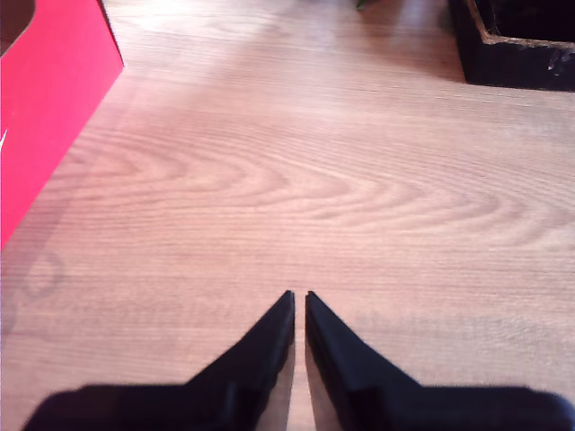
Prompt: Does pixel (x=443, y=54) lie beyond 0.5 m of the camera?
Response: No

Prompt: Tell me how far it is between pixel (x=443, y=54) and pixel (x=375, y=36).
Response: 0.055 m

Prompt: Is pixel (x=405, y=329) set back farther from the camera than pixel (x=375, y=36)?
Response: No

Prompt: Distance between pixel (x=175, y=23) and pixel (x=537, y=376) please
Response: 0.350 m

